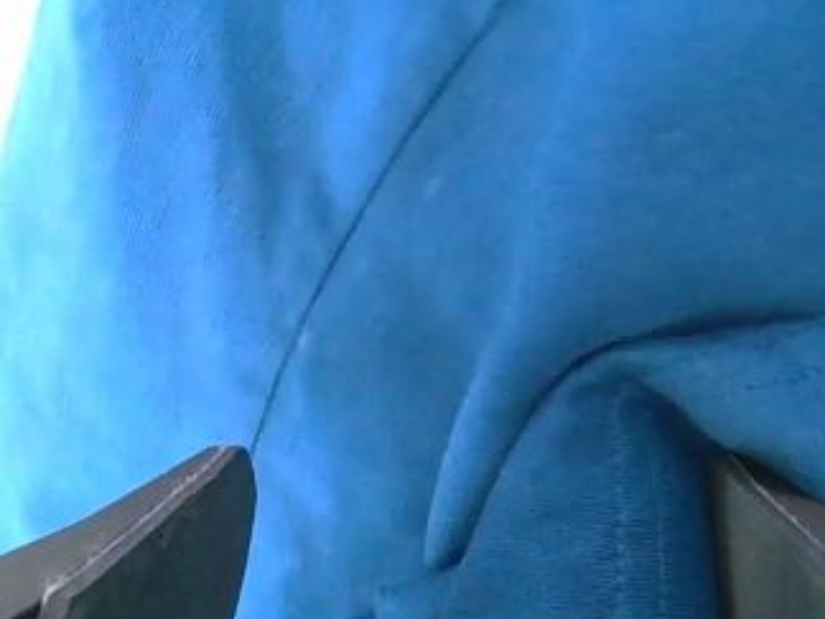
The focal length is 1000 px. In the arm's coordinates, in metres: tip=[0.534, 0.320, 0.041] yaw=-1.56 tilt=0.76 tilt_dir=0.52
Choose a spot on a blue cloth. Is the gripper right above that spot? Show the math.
Blue cloth: pixel (525, 123)
Where the gripper would land: (474, 470)
Error right in the image ~ 0.005 m
Error up in the image ~ 0.051 m
Image right, in the arm's axes = (cos(yaw), sin(yaw)) = (cos(-1.56), sin(-1.56)) = (0.011, -1.000)
Image up, in the arm's axes = (-sin(yaw), cos(yaw)) = (1.000, 0.011)
Move = error right * image right + error up * image up = 0.005 * (0.011, -1.000) + 0.051 * (1.000, 0.011) = (0.051, -0.004) m
Target = tip + move = (0.534, 0.320) + (0.051, -0.004) = (0.585, 0.316) m
Length of the move = sqrt(0.051**2 + (-0.004)**2) = 0.051 m
Lined up (within 0.02 m)? 0.051 >= 0.02, so no
